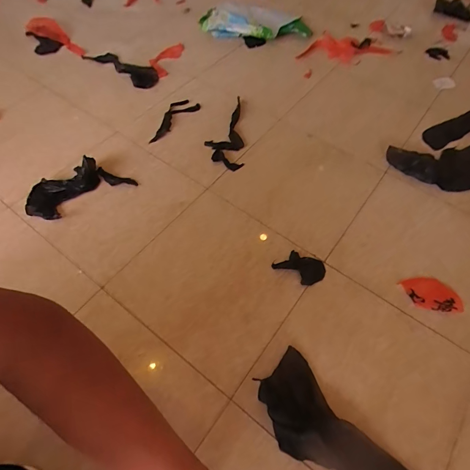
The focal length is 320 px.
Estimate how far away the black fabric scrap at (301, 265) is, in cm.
57.8
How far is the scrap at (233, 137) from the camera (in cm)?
75.2
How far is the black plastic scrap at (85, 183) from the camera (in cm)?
65.9
